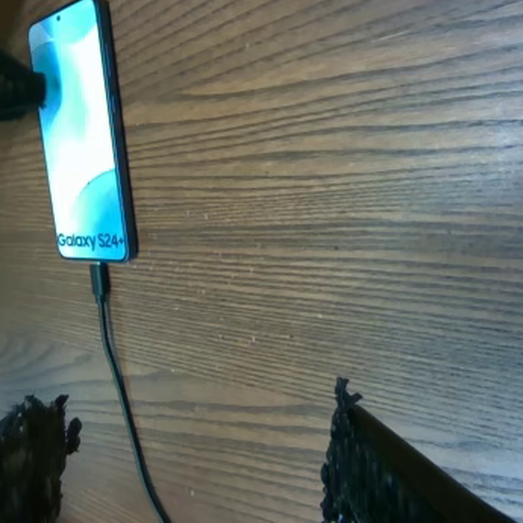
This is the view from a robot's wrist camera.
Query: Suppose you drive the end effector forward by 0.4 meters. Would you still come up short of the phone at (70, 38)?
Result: no
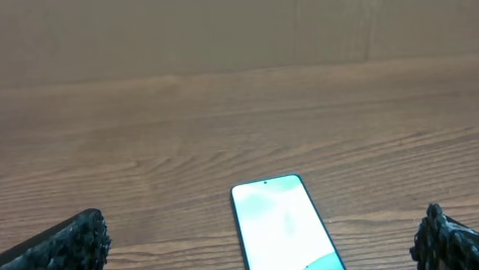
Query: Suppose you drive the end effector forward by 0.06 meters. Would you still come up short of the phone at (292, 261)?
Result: yes
